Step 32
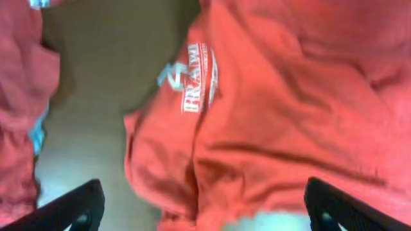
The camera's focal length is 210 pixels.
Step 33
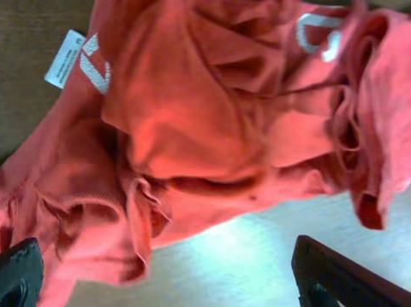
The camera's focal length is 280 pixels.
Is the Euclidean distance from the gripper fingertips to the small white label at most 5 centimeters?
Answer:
No
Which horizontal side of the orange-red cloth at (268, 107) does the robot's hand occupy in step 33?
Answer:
Left
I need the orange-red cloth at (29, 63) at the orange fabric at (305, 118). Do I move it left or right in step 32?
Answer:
Right
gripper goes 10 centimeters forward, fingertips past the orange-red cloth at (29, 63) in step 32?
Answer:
No
